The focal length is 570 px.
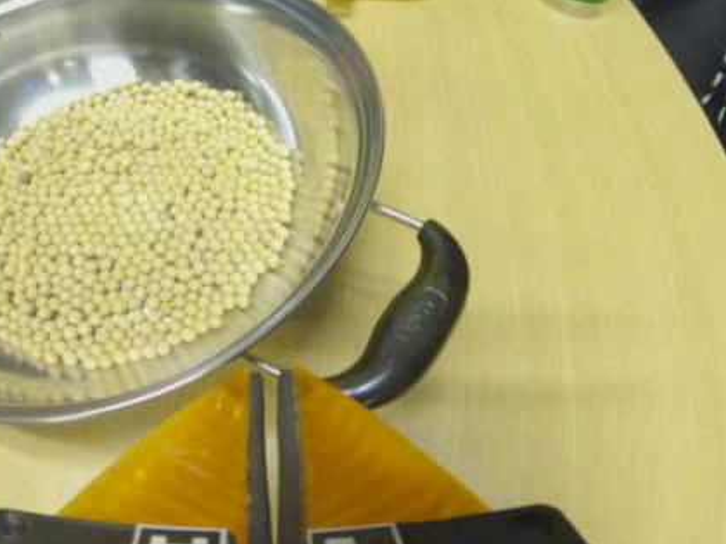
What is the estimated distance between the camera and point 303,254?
0.745ft

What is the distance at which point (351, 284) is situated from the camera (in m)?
0.254

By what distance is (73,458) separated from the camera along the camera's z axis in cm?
19.8

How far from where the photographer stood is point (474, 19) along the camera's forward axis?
37.1cm

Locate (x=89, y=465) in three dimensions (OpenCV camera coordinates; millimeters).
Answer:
(-105, 97, 198)

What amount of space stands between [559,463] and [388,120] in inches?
8.85

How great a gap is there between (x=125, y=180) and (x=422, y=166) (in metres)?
0.155

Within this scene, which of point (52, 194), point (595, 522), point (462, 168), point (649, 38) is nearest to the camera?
point (595, 522)

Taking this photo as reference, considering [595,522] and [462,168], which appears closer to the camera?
[595,522]

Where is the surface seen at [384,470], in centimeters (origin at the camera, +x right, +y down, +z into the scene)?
(0.6, 4.7, 10.8)

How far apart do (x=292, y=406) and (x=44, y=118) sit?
0.242m

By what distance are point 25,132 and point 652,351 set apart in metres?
0.348

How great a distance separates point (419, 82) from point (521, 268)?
0.153 m

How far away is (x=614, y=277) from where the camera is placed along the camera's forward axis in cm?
26.3

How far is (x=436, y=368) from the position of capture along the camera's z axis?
235mm

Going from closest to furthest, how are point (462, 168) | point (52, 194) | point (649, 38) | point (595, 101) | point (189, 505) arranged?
point (189, 505)
point (52, 194)
point (462, 168)
point (595, 101)
point (649, 38)

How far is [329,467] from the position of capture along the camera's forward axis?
10.9 centimetres

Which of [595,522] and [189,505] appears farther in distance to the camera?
[595,522]

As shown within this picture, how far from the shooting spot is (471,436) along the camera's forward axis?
0.723ft

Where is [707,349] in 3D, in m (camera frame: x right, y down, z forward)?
(0.176, 0.054, 0.243)

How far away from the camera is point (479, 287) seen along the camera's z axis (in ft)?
0.842

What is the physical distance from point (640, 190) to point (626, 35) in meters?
0.183

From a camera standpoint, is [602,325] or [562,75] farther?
[562,75]
